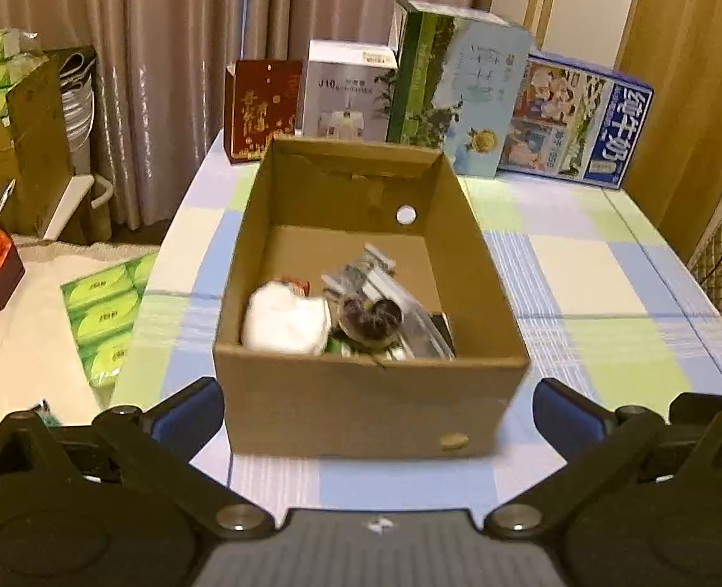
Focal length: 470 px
Q1. Would the spot at column 18, row 369 be farther from the viewpoint than the spot at column 272, row 456? Answer yes or no.
A1. Yes.

Q2. How far does the spot at column 276, row 363 sit from the spot at column 230, row 418 (centimetres)? Answer in a sentence.
A2. The spot at column 230, row 418 and the spot at column 276, row 363 sit about 7.6cm from each other.

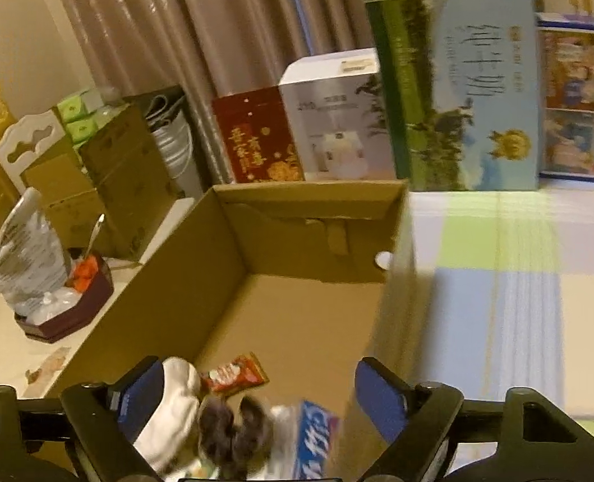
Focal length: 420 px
Q3. Would the spot at column 40, row 46 be farther from the viewpoint than the spot at column 63, row 103? Answer yes or no.
A3. Yes.

Q4. How far does the spot at column 147, row 148 sit from the spot at column 411, row 168 (centimetres)? Answer in a sentence.
A4. The spot at column 411, row 168 and the spot at column 147, row 148 sit about 105.4cm from each other.

